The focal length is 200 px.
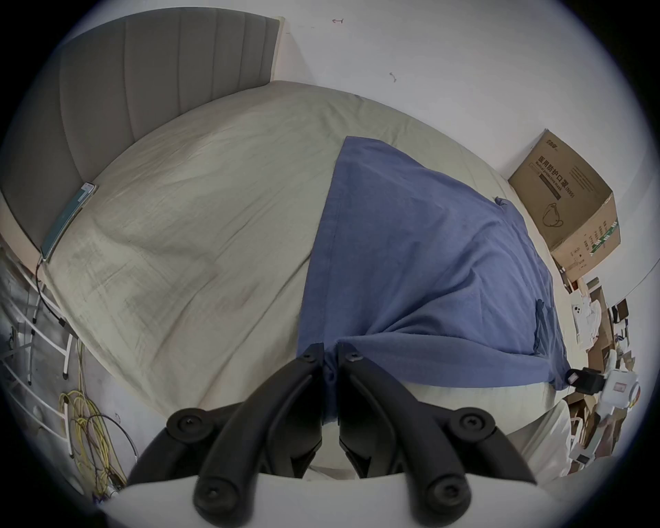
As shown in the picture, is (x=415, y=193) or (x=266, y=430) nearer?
(x=266, y=430)

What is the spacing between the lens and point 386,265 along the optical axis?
19.4 centimetres

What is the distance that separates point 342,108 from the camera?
487 mm

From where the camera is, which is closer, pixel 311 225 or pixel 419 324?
pixel 419 324

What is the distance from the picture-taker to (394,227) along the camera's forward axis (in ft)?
0.744

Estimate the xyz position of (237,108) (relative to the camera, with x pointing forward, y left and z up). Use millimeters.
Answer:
(361, 239, 404)

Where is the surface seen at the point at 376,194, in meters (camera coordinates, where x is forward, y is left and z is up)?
(0.253, -0.063, 0.097)

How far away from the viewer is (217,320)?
132 millimetres

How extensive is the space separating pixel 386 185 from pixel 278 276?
21.0 cm

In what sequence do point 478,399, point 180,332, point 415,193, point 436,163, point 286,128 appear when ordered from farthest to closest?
point 436,163, point 286,128, point 415,193, point 478,399, point 180,332

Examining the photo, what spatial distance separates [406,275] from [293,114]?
1.460ft

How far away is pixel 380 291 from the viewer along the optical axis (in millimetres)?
177

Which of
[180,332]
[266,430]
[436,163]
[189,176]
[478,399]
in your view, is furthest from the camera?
[436,163]

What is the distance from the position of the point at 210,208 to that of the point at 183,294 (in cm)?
10.2

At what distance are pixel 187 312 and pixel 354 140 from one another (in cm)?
38.6

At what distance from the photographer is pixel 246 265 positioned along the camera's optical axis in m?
0.163

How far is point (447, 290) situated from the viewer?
0.193 meters

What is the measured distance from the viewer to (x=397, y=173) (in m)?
0.300

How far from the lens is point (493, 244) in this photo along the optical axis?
0.280 meters

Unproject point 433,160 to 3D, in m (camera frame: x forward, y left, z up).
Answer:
(0.429, -0.278, 0.280)

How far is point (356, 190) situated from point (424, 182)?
6.32 inches

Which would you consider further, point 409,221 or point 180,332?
point 409,221

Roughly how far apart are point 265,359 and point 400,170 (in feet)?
1.137
